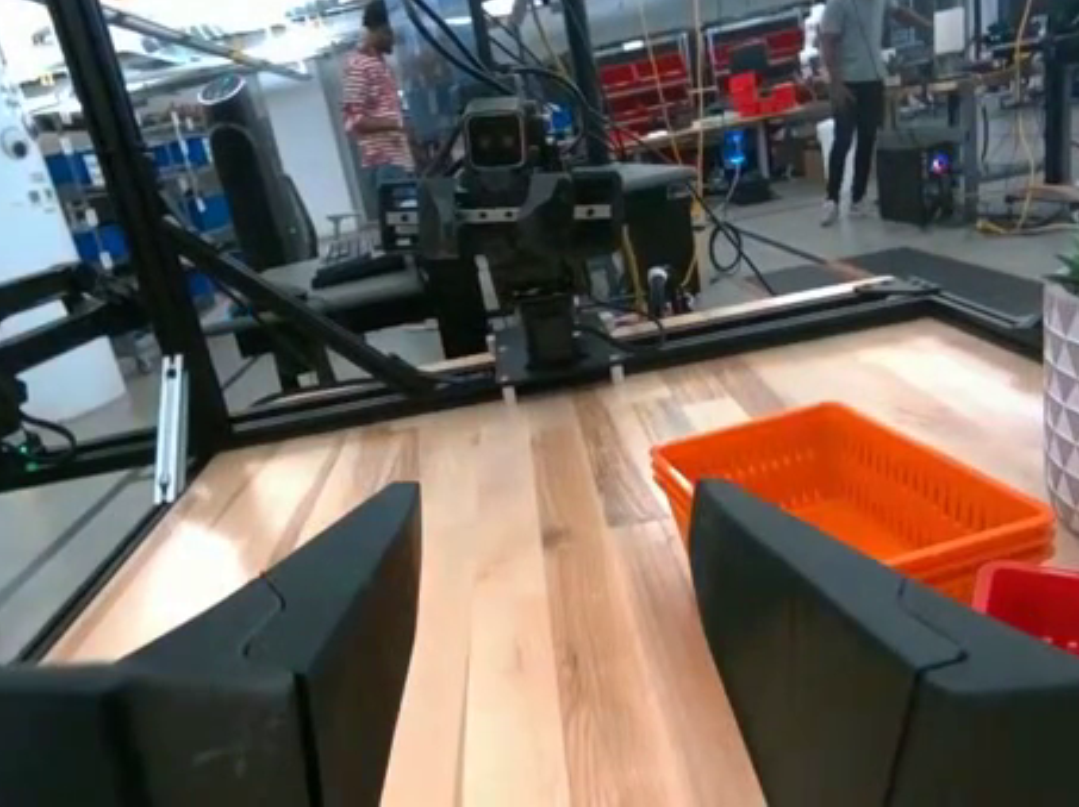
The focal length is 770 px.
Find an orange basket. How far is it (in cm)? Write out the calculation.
Location: (908, 505)
Opposite edges: (653, 448), (1051, 535)
Apparent size = sqrt((1051 - 653)**2 + (535 - 448)**2) = 407 px
Actual size ~ 18.4 cm
Depth = focal length * actual size / apparent size = 770 * 18.4 / 407 = 34.8 cm
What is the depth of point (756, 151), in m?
4.251
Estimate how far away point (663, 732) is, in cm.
32.1
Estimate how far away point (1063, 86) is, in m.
3.494
